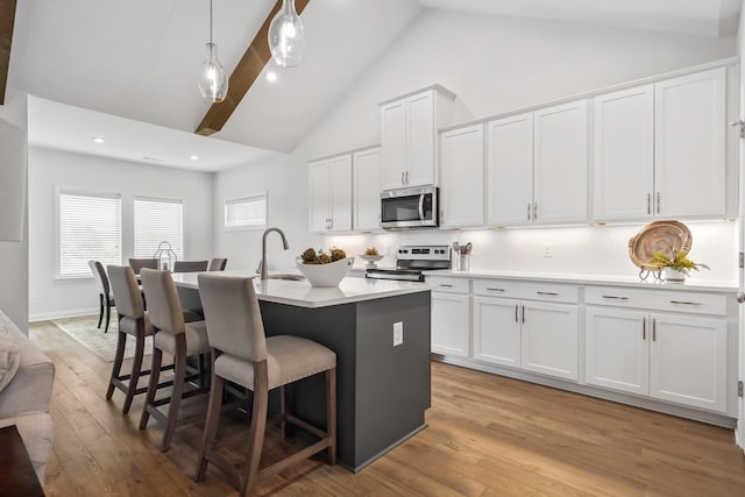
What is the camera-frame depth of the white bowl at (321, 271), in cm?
228.9
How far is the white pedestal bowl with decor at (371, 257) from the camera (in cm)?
488.7
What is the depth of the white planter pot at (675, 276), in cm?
274.8
